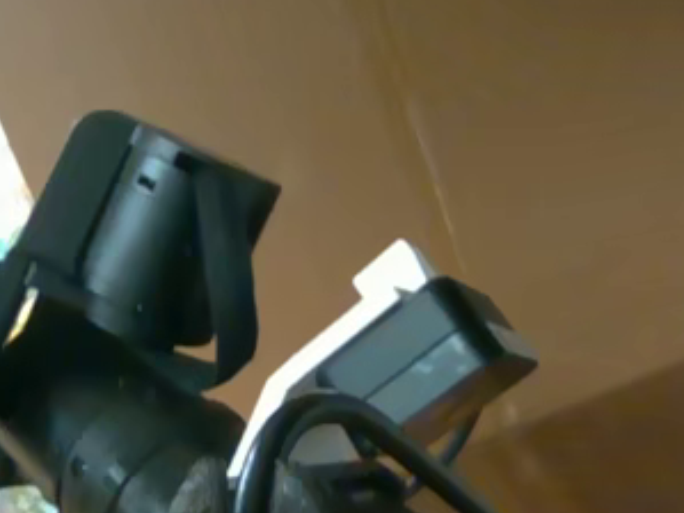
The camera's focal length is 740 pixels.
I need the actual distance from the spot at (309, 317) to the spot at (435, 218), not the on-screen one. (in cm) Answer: 18 cm.
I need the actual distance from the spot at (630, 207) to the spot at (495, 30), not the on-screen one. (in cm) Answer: 26 cm.
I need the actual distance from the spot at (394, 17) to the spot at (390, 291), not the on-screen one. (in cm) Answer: 65 cm.
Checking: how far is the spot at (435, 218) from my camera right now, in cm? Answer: 84 cm.
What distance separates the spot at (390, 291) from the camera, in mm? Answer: 192 mm.
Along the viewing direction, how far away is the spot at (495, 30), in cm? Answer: 81 cm.
